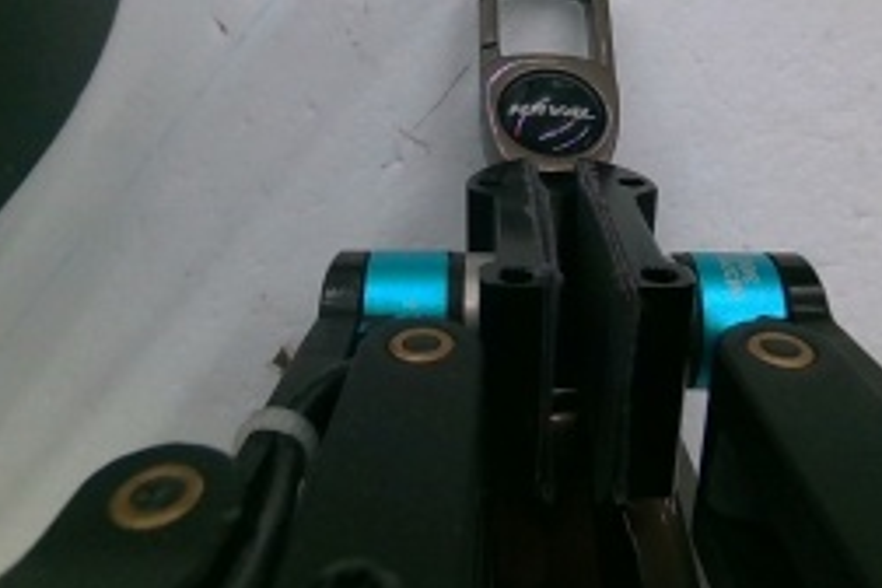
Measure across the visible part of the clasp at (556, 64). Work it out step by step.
Real size: about 1.7 cm
Opposite edges: (481, 64), (610, 64)
Apparent size = 610 - 481 = 129 px
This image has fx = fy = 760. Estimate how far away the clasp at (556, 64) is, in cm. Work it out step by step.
Depth = focal length * real size / apparent size = 760 * 1.7 / 129 = 10.0 cm
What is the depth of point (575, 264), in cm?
9.4
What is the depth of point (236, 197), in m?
0.125
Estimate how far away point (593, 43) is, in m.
0.120
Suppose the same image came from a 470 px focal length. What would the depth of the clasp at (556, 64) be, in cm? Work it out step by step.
Depth = focal length * real size / apparent size = 470 * 1.7 / 129 = 6.2 cm
